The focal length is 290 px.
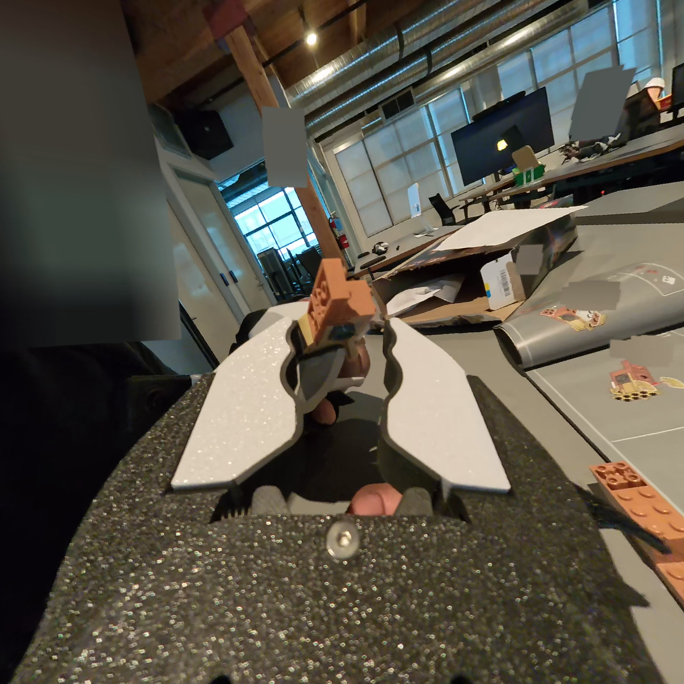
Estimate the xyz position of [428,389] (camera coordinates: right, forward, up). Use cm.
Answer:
(2.7, 8.8, -1.5)

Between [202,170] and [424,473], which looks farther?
[202,170]

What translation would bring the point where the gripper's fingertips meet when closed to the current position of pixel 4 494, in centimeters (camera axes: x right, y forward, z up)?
(-20.3, 2.9, -10.2)

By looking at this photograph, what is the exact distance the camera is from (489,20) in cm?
406.5

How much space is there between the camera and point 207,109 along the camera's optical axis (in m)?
3.885

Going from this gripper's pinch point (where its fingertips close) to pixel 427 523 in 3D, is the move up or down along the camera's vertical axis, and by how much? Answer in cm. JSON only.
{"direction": "down", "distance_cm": 4.2}

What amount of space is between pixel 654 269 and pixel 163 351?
3.072 feet

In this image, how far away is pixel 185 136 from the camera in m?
3.683

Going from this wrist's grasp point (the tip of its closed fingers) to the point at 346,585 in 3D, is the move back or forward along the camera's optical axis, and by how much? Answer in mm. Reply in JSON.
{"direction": "back", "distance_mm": 100}

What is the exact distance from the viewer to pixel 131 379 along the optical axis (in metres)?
0.194

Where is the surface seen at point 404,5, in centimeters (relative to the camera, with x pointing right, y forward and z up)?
(85.1, 390.7, 458.1)

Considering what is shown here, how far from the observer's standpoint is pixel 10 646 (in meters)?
0.150

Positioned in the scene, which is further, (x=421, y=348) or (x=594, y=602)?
(x=421, y=348)

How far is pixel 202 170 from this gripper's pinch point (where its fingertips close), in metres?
4.620

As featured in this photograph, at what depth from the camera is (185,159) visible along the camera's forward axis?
11.455 ft

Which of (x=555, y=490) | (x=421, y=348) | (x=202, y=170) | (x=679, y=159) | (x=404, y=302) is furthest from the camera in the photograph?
(x=202, y=170)

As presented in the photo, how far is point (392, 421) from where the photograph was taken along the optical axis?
7.7 centimetres

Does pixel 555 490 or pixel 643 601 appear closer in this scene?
pixel 555 490

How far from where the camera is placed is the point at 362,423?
0.295 meters

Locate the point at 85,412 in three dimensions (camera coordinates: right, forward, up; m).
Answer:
(-0.212, 0.237, -0.058)

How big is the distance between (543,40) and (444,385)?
777.9cm

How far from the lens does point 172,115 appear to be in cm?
361.4

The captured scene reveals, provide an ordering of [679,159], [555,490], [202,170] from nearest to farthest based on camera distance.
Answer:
1. [555,490]
2. [679,159]
3. [202,170]

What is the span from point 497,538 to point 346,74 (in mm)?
5305

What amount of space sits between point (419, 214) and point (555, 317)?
218.3 centimetres

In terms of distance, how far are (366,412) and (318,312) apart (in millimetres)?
215

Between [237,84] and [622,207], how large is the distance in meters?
4.602
